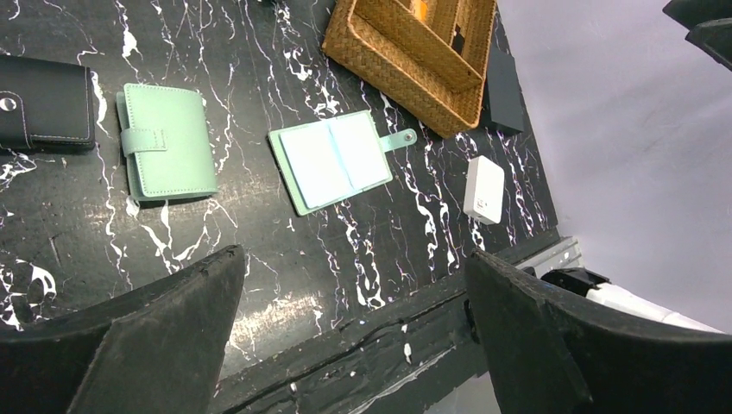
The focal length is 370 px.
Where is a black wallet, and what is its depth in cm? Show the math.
Location: (47, 102)
Edge pixels: (47, 60), (47, 147)
Apparent size = 147 − 60 = 87 px
Actual size ≈ 7.4 cm
Depth = focal length × actual size ÷ apparent size = 370 × 7.4 ÷ 87 = 31.5 cm
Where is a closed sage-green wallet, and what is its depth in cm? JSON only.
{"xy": [168, 142], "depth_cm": 34.1}
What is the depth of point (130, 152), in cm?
32.3
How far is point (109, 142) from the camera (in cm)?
34.1
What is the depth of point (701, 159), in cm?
60.8
